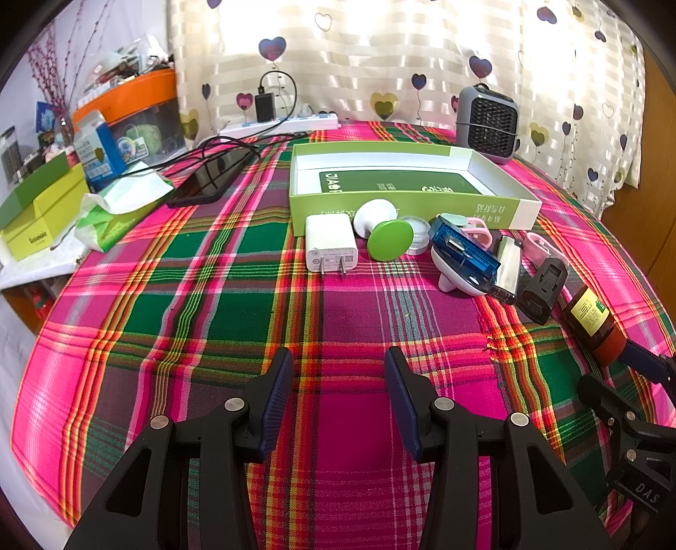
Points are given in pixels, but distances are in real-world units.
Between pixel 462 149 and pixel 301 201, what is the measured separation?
252mm

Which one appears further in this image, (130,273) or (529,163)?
(529,163)

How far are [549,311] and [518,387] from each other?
0.184 feet

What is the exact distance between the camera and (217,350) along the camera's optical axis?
0.423 feet

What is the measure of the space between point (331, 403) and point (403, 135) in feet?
1.660

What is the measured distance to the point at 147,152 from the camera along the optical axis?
1.288 feet

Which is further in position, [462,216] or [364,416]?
[462,216]

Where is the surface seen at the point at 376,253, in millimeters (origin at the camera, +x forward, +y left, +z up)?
(169, -25, 22)

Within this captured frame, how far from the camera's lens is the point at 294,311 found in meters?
0.148

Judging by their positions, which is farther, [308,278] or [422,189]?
[422,189]

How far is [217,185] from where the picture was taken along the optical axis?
0.261 m

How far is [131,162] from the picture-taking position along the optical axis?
1.290ft

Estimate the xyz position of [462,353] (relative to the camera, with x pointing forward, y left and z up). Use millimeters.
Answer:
(126, -67, -35)

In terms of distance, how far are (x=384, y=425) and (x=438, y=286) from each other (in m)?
0.095

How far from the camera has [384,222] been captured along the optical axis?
156 mm

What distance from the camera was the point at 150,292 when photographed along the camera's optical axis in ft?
0.524

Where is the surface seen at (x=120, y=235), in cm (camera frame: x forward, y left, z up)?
(21.2, 24.2, 5.8)

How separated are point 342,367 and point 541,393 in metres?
0.114

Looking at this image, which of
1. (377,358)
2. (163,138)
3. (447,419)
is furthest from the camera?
(163,138)

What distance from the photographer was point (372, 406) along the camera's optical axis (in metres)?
0.109

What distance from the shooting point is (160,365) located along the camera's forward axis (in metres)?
0.119

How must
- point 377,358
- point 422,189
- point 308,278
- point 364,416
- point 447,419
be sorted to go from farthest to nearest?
point 422,189
point 308,278
point 377,358
point 364,416
point 447,419

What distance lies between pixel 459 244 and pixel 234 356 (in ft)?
0.471
